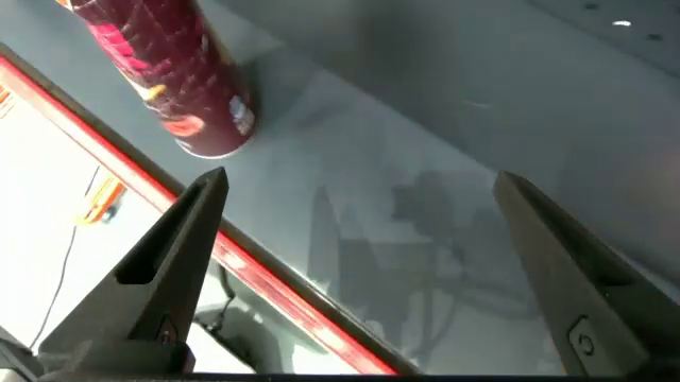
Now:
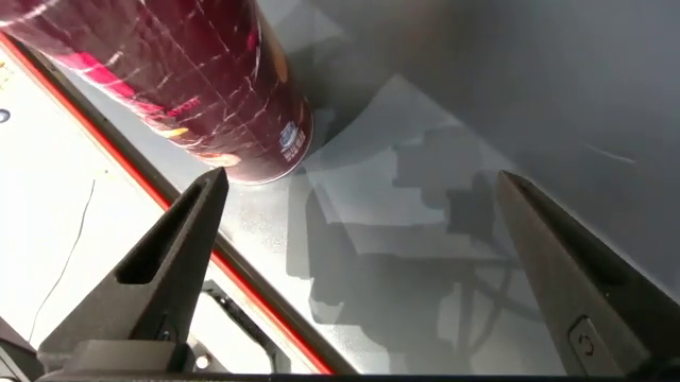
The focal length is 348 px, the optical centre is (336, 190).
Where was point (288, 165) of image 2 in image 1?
[240, 138]
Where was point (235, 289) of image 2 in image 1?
hidden
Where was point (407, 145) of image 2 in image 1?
[335, 121]
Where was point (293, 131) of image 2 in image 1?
[241, 105]
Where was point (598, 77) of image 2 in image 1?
[475, 60]
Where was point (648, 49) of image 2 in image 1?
[509, 38]
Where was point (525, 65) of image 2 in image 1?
[419, 56]
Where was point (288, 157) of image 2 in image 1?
[240, 129]
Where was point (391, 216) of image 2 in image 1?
[327, 174]
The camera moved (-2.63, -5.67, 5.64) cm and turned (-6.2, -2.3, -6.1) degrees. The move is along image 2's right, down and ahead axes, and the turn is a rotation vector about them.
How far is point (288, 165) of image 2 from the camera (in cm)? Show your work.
Match in image 1: (240, 138)
Lens distortion: small
Corrected for the turn = (240, 138) rotated by (6.2, 2.3, 6.1) degrees = (261, 90)
Shift in y = 90 − 165 = -75 px
Pixels from centre = 90 − 190 = -100 px
Depth = (focal length × move down − pixels from centre × move ahead) ÷ shift = (348 × (-5.67) − (-100) × 5.64) ÷ (-75) = (-1973.16 − (-564)) ÷ (-75) = -1409.16 ÷ (-75) = 18.8 cm
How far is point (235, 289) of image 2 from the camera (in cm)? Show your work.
Match in image 1: hidden, so can't triangulate
Depth by eye ≈ 19.9 cm
